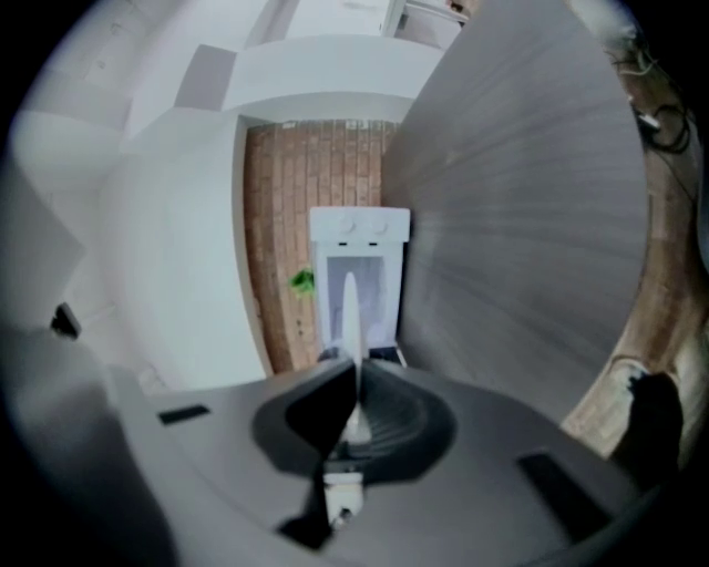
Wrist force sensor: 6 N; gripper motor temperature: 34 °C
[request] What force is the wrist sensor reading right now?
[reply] 6 N
[request] If you measured straight from the spot at pixel (x=340, y=145) to the point at (x=360, y=237) with a ruler, what would you get? [centimetres] Just the number.
[reply] 60.0
[request] Which has the larger depth value, the spot at pixel (x=306, y=150) or the spot at pixel (x=481, y=181)?
[reply] spot at pixel (x=306, y=150)
[request] Can you tell me whether the spot at pixel (x=340, y=145) or the point at (x=360, y=237) is closer to the camera?
[reply] point at (x=360, y=237)
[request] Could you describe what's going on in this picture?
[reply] A wide, round fisheye view looks past a dark gripper towards a small white appliance-like object with two knobs and a window in its front. It sits in a narrow space with a brick-patterned surface behind it, between a white panel and a large grey panel. A bit of something green lies beside it, and part of a wood-look floor shows at the right.
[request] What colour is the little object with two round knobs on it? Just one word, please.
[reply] White
